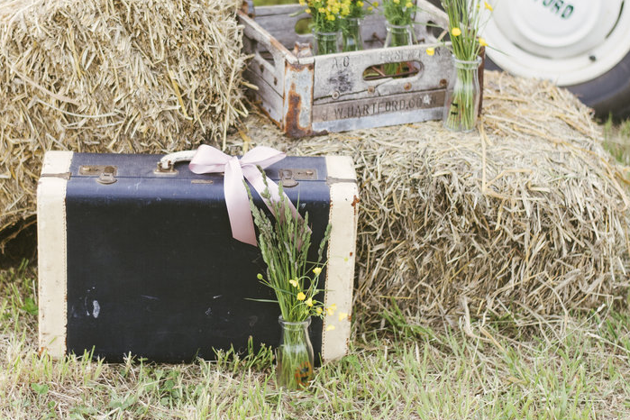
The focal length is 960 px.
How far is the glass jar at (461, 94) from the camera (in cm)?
289.3
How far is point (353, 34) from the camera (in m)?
3.043
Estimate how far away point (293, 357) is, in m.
2.512
